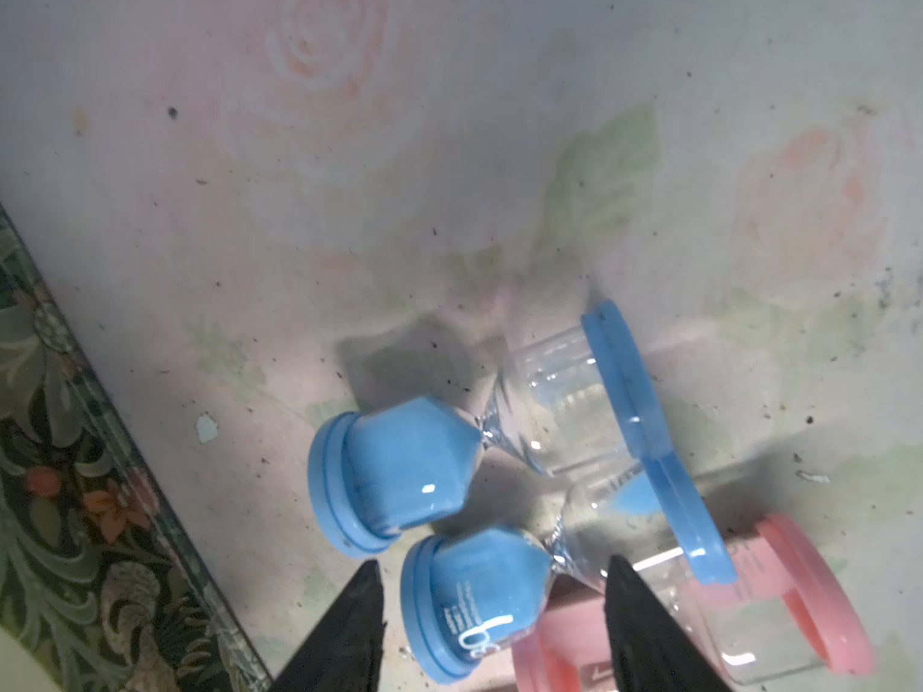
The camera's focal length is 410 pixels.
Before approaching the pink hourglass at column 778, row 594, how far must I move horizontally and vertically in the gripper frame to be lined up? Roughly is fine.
It's 4 in to the right and 2 in down in the gripper's frame.
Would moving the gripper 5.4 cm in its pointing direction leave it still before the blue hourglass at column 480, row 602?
No
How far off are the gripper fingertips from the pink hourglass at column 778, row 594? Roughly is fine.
5 in, roughly.
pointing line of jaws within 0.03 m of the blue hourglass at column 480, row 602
No
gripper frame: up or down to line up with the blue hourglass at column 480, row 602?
To aim directly at the blue hourglass at column 480, row 602, the end effector must shift, in its own frame, down.
